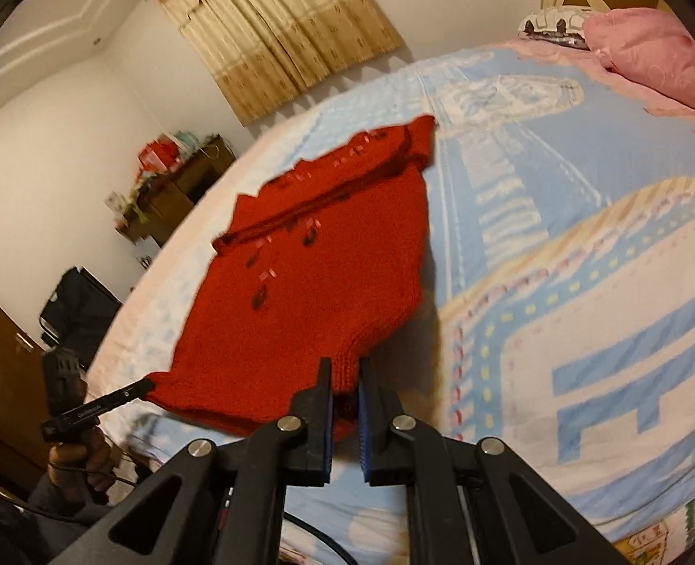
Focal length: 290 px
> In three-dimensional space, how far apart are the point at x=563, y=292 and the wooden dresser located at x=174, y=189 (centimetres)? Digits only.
231.9
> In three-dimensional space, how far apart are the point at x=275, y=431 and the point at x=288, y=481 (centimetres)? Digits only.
1.5
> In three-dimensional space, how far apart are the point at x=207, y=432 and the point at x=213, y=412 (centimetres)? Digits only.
2.3
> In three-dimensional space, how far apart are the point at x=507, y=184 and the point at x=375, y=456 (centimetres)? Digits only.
23.5
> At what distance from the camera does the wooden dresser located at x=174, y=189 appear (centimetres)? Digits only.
182.0
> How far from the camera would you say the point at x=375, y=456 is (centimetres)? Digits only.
6.7
